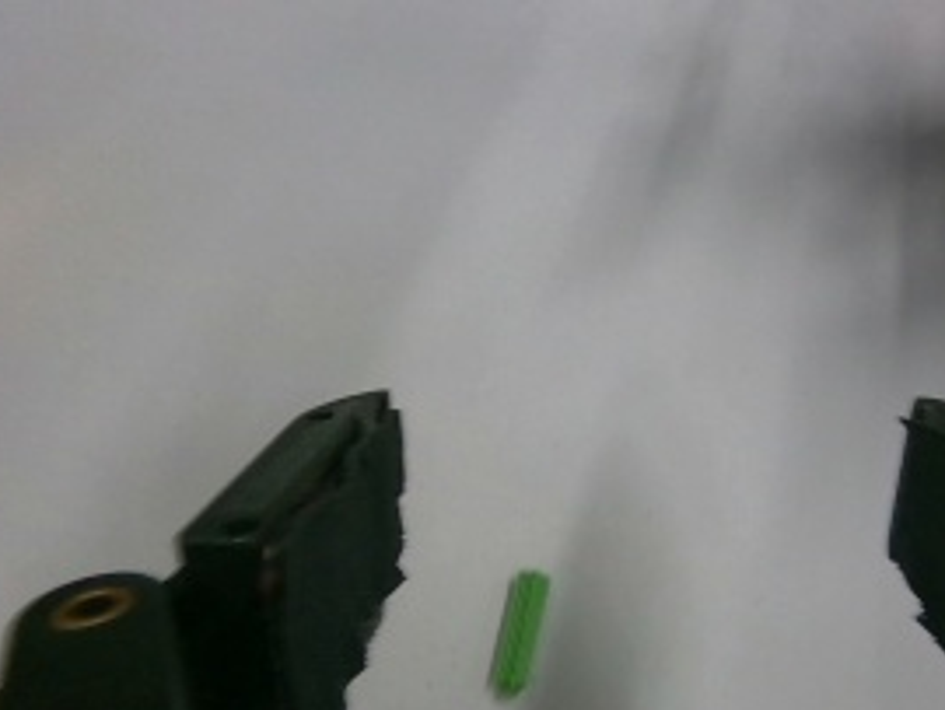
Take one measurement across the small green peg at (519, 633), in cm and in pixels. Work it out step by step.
Real span ≈ 2.6 cm
Edges: (505, 699), (533, 572)
Apparent span = √((533 - 505)² + (699 - 572)²) = 130 px
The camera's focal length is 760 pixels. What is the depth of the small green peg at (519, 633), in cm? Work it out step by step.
Distance from the camera = focal length × real span / apparent span = 760 × 2.6 / 130 = 15.2 cm
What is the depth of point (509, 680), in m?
0.150
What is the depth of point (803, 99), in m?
0.275
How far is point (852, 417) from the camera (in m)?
0.202
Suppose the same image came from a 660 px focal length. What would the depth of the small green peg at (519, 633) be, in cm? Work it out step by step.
Distance from the camera = focal length × real span / apparent span = 660 × 2.6 / 130 = 13.2 cm
